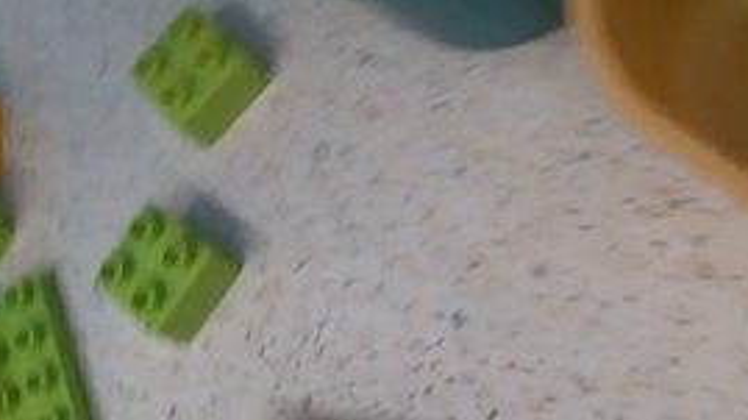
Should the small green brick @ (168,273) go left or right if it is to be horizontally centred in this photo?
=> right
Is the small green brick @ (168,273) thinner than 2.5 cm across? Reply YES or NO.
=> NO
